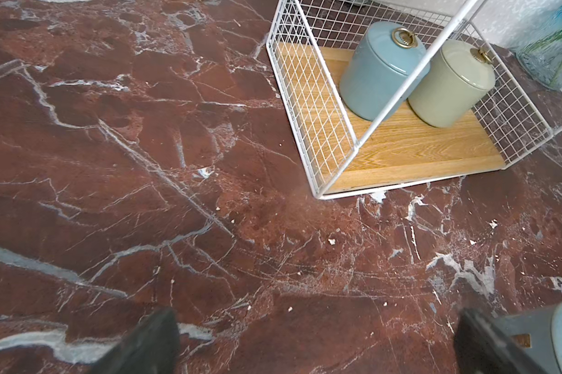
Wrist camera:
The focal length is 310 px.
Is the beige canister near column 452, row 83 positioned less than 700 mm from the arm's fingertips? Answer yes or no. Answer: yes
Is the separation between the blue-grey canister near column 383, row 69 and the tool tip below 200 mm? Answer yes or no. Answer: no
